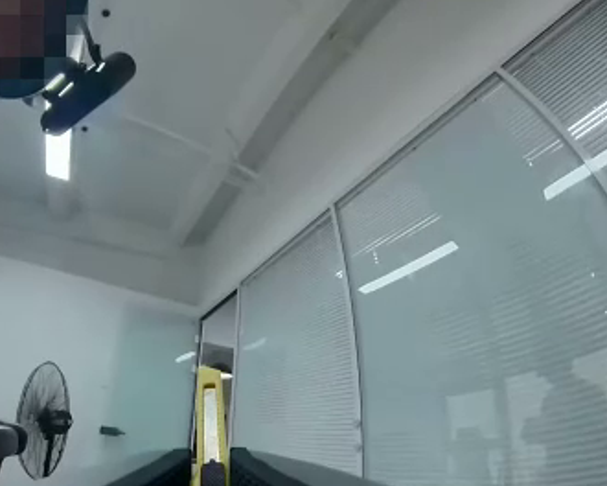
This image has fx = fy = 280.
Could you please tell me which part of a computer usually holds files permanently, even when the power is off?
The storage drive
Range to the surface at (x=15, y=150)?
1.8 m
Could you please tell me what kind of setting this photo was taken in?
It is an indoor room, like an office, with white walls and large glass partitions.
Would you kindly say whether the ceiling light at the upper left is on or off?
It is on.
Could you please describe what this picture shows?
An upward-tilted view of a room shows a yellow tool held upright between dark gripper fingers, with a fan on the left, glass panels with blinds on the right, and part of a person's blurred-out head at the top left.
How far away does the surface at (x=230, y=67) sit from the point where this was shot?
2.0 m
